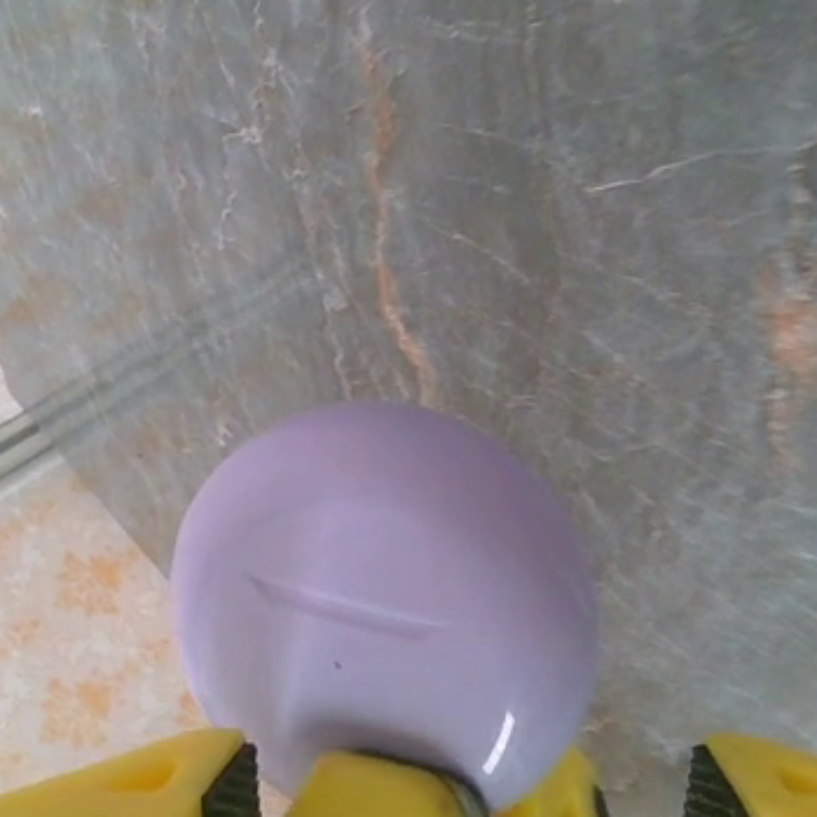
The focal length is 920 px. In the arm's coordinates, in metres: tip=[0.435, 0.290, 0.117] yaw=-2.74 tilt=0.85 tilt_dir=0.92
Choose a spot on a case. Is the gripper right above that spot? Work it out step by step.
Case: at (382, 579)
Going straight down, the gripper lands at: (476, 774)
Offset right in the image ≈ -0.019 m
Offset up in the image ≈ 0.010 m
Image right, in the arm's axes = (cos(yaw), sin(yaw)) = (cos(-2.74), sin(-2.74)) = (-0.920, -0.391)
Image up, in the arm's axes = (-sin(yaw), cos(yaw)) = (0.391, -0.920)
Move = offset right × image right + offset up × image up = -0.019 × (-0.920, -0.391) + 0.010 × (0.391, -0.920) = (0.021, -0.002) m
Goal = tip + move = (0.435, 0.290) + (0.021, -0.002) = (0.456, 0.288) m
Distance to move = √(0.021² + (-0.002)²) = 0.021 m
Lined up (within 0.02 m)? 0.021 ≥ 0.02, so no
